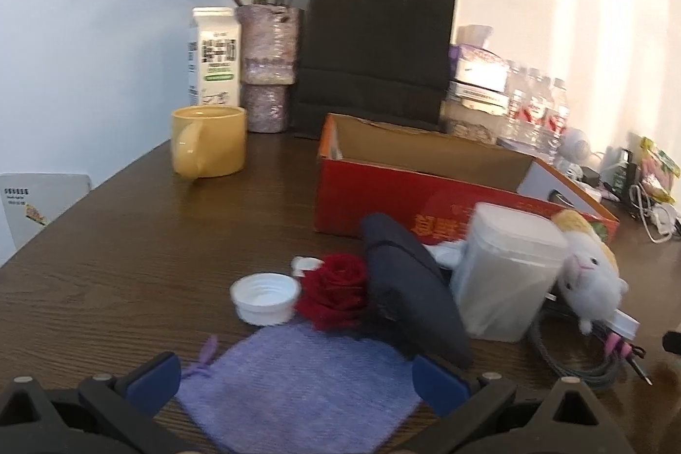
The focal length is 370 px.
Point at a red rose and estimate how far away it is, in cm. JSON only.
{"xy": [333, 299], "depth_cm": 21.4}
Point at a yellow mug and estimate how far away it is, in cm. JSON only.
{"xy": [209, 134], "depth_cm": 40.2}
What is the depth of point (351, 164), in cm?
29.2
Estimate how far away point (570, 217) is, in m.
0.254
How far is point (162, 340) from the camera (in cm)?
21.1
